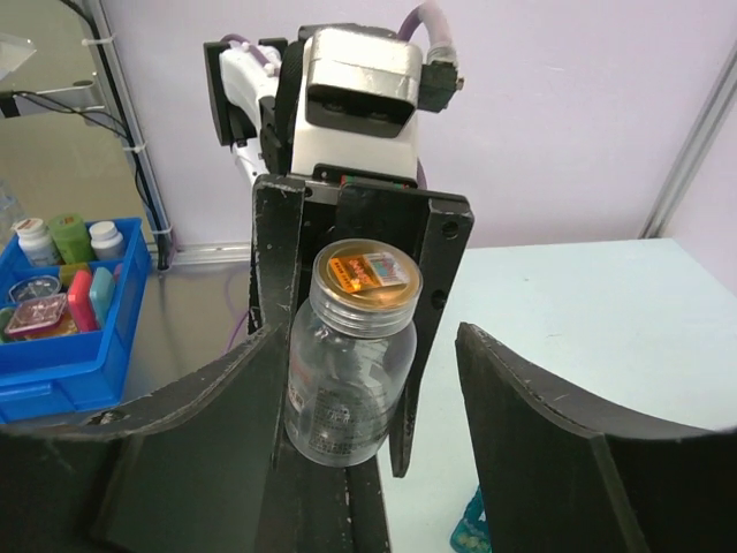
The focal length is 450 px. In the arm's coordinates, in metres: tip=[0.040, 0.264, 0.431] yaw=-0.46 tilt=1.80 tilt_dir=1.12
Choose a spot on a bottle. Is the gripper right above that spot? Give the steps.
Bottle: pixel (354, 339)
Where the gripper would land: (369, 347)
Error right in the image: about -0.005 m
Error up in the image: about 0.002 m
Image right, in the arm's axes = (cos(yaw), sin(yaw)) = (cos(-0.46), sin(-0.46)) = (0.896, -0.444)
Image up, in the arm's axes = (-sin(yaw), cos(yaw)) = (0.444, 0.896)
Move = error right * image right + error up * image up = -0.005 * (0.896, -0.444) + 0.002 * (0.444, 0.896) = (-0.004, 0.004) m
New position = tip + move = (0.040, 0.264) + (-0.004, 0.004) = (0.036, 0.268) m
Distance to move = sqrt((-0.004)^2 + 0.004^2) = 0.006 m
Lined up (within 0.02 m)? 0.006 < 0.02, so yes
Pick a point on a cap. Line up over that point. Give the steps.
Cap: pixel (366, 282)
Where the gripper would land: (369, 347)
Error right in the image: about -0.001 m
Error up in the image: about 0.014 m
Image right, in the arm's axes = (cos(yaw), sin(yaw)) = (cos(-0.46), sin(-0.46)) = (0.896, -0.444)
Image up, in the arm's axes = (-sin(yaw), cos(yaw)) = (0.444, 0.896)
Move = error right * image right + error up * image up = -0.001 * (0.896, -0.444) + 0.014 * (0.444, 0.896) = (0.005, 0.013) m
New position = tip + move = (0.040, 0.264) + (0.005, 0.013) = (0.045, 0.277) m
Distance to move = sqrt(0.005^2 + 0.013^2) = 0.014 m
Lined up already (within 0.02 m)? 0.014 < 0.02, so yes
